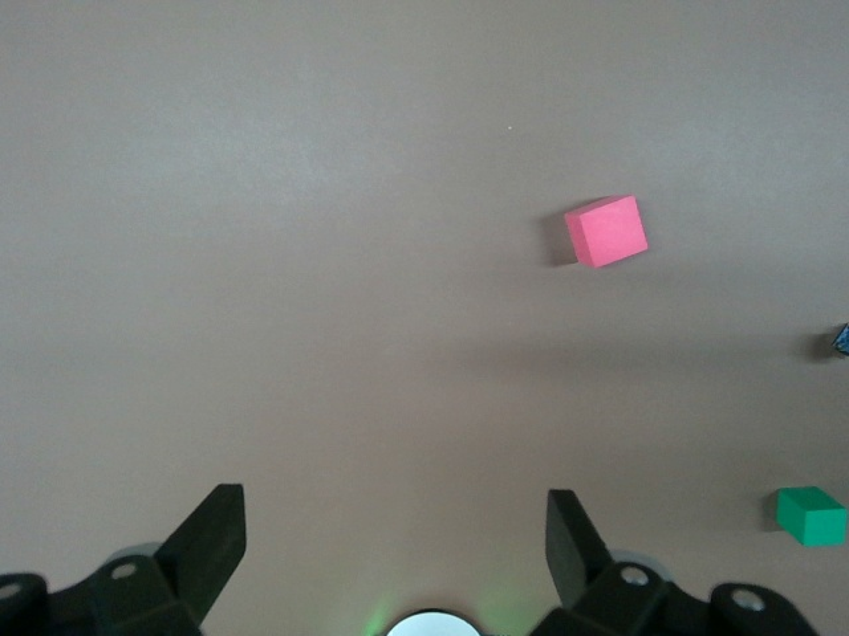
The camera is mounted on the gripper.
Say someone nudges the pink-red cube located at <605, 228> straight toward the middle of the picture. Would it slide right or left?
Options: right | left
left
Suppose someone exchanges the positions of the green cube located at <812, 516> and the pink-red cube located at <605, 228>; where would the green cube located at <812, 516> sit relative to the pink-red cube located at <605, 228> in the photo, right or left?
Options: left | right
left
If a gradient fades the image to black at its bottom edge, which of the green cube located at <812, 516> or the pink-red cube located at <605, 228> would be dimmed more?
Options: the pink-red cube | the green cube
the green cube
